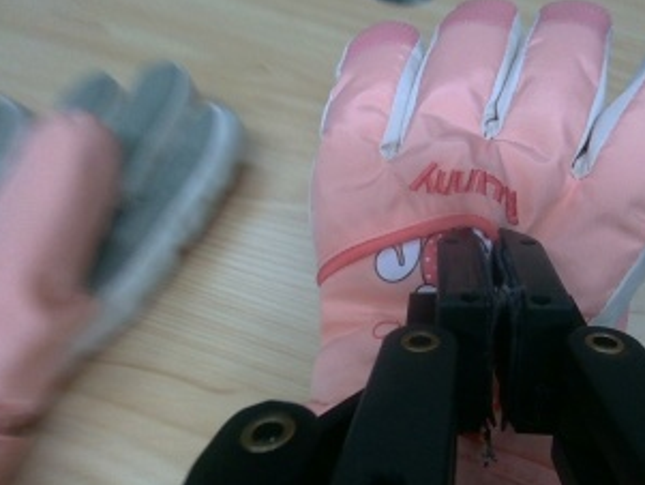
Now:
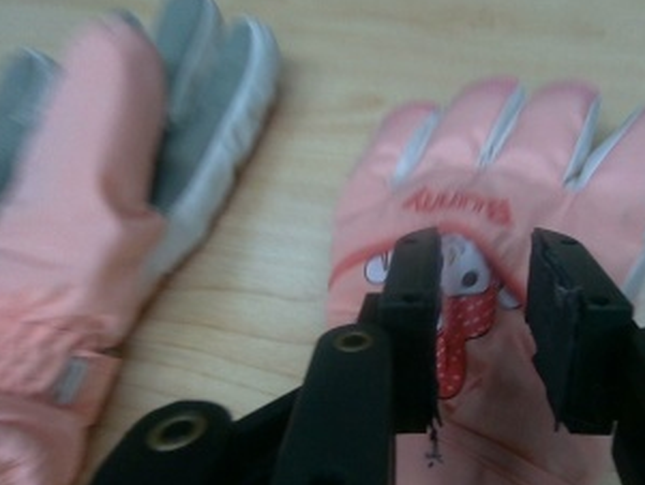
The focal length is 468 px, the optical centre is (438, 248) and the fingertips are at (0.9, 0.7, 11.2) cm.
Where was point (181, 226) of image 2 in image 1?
[113, 307]
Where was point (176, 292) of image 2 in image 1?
[103, 366]
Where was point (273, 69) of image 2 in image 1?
[233, 156]
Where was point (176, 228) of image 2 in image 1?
[109, 310]
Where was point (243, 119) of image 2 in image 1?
[194, 206]
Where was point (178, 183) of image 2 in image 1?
[117, 266]
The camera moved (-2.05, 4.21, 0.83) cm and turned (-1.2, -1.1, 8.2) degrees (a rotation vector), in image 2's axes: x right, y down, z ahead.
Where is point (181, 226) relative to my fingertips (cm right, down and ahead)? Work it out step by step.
Match in image 1: (113, 307)
Lens distortion: small
Corrected for the turn = (113, 307) rotated by (1.2, 1.1, -8.2) degrees = (138, 341)
Shift in y = 341 - 226 = 115 px
Pixels from centre = 341 - 248 = 93 px
Depth = (focal length * move down - pixels from centre * move ahead) / shift = (468 * 4.21 - 93 * 0.83) / 115 = (1970.28 - 77.19) / 115 = 1893.09 / 115 = 16.5 cm
Right of the camera = (x - centre x) * depth / focal length = (181 - 438) * 16.5 / 468 = -9.1 cm
Down from the camera = (y - centre y) * depth / focal length = (226 - 248) * 16.5 / 468 = -0.8 cm
From the fingertips = (right, down, depth) - fingertips = (-9.1, -0.8, 16.5) - (0.9, 0.7, 11.2) = (-10.0, -1.5, 5.3) cm
Between the fingers? no
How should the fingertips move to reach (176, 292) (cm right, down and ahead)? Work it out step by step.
Match in image 1: (103, 366)
Lens distortion: small
Corrected for the turn = (103, 366) rotated by (1.2, 1.1, -8.2) degrees = (137, 399)
Shift in y = 399 - 292 = 107 px
Pixels from centre = 399 - 248 = 151 px
Depth = (focal length * move down - pixels from centre * move ahead) / shift = (468 * 4.21 - 151 * 0.83) / 107 = (1970.28 - 125.33) / 107 = 1844.95 / 107 = 17.2 cm
Right of the camera = (x - centre x) * depth / focal length = (176 - 438) * 17.2 / 468 = -9.6 cm
Down from the camera = (y - centre y) * depth / focal length = (292 - 248) * 17.2 / 468 = 1.6 cm
From the fingertips = (right, down, depth) - fingertips = (-9.6, 1.6, 17.2) - (0.9, 0.7, 11.2) = (-10.5, 0.9, 6.0) cm
Between the fingers? no
